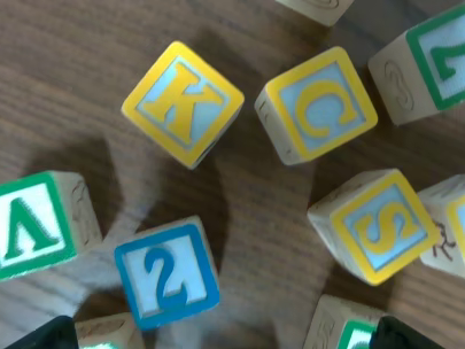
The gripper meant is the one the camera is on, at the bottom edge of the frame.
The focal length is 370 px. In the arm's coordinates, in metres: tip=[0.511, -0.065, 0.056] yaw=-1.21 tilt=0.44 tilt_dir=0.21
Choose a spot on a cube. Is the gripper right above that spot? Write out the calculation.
Cube: at (444, 62)
Going straight down, the gripper lands at: (213, 305)
Offset right in the image ≈ 0.077 m
Offset up in the image ≈ 0.082 m
Image right, in the arm's axes = (cos(yaw), sin(yaw)) = (cos(-1.21), sin(-1.21)) = (0.353, -0.936)
Image up, in the arm's axes = (-sin(yaw), cos(yaw)) = (0.936, 0.353)
Move = offset right · image right + offset up · image up = 0.077 · (0.353, -0.936) + 0.082 · (0.936, 0.353) = (0.104, -0.043) m
New position = tip + move = (0.511, -0.065) + (0.104, -0.043) = (0.615, -0.108) m
Distance to move = √(0.104² + (-0.043)²) = 0.113 m
Lined up (within 0.02 m)? 0.113 ≥ 0.02, so no
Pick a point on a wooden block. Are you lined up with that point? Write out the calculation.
Wooden block: at (33, 219)
Going straight down, the gripper lands at: (213, 305)
Offset right in the image ≈ -0.059 m
Offset up in the image ≈ 0.029 m
Image right, in the arm's axes = (cos(yaw), sin(yaw)) = (cos(-1.21), sin(-1.21)) = (0.353, -0.936)
Image up, in the arm's axes = (-sin(yaw), cos(yaw)) = (0.936, 0.353)
Move = offset right · image right + offset up · image up = -0.059 · (0.353, -0.936) + 0.029 · (0.936, 0.353) = (0.006, 0.065) m
New position = tip + move = (0.511, -0.065) + (0.006, 0.065) = (0.517, 0.000) m
Distance to move = √(0.006² + 0.065²) = 0.065 m
Lined up (within 0.02 m)? 0.065 ≥ 0.02, so no
